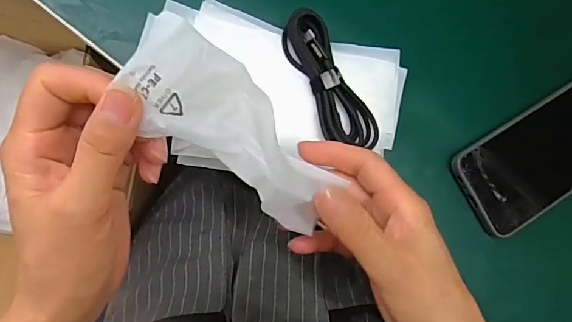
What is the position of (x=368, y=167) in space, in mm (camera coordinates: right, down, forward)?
(49, 4, 259)

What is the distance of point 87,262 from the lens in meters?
0.19

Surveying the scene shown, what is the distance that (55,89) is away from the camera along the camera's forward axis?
189mm

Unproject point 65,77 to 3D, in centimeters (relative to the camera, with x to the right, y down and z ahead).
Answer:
(-9.6, -3.6, 19.1)

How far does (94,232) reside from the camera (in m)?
0.19

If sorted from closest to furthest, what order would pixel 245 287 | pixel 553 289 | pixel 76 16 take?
1. pixel 76 16
2. pixel 245 287
3. pixel 553 289

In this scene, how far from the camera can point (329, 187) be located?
0.734 ft

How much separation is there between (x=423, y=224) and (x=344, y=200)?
48mm

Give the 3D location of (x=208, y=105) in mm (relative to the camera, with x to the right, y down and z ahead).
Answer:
(-36, -26, 203)

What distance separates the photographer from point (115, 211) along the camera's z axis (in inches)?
9.48

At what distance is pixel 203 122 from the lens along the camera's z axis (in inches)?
7.89

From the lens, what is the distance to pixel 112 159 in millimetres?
189

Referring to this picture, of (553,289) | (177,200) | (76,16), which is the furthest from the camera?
(553,289)

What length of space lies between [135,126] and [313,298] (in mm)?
222

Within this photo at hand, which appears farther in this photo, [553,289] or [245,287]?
[553,289]

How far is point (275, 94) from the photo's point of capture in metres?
0.33

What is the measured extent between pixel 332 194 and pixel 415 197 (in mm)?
53

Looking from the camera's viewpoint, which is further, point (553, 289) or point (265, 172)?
point (553, 289)

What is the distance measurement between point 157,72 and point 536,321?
937 mm

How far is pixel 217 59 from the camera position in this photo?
0.20m

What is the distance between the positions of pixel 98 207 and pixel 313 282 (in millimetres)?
217
